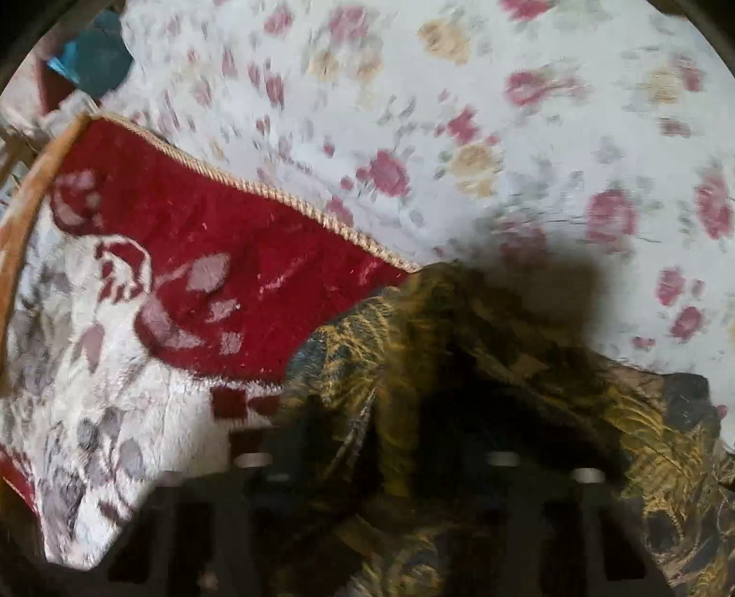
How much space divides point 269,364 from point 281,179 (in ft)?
0.494

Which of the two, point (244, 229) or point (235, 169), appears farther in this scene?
point (235, 169)

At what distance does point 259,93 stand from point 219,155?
0.092m

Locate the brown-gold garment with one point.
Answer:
(465, 354)

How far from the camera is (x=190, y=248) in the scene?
0.188 metres

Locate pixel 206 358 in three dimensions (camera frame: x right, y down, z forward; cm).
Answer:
(-8.9, 3.1, 14.4)

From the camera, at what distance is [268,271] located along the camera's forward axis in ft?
0.575

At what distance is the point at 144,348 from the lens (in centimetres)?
14.7

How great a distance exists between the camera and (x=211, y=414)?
12.6 cm

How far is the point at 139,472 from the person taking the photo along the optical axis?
0.107 m

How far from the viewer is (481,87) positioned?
0.104m

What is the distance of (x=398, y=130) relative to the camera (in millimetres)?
140

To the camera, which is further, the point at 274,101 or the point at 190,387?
the point at 274,101

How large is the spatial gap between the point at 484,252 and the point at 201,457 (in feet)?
0.600

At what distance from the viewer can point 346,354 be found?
111mm

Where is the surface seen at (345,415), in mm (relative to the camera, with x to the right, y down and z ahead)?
(-8, 41, 97)

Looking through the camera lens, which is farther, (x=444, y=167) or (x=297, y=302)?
(x=297, y=302)

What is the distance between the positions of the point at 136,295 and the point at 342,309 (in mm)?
164
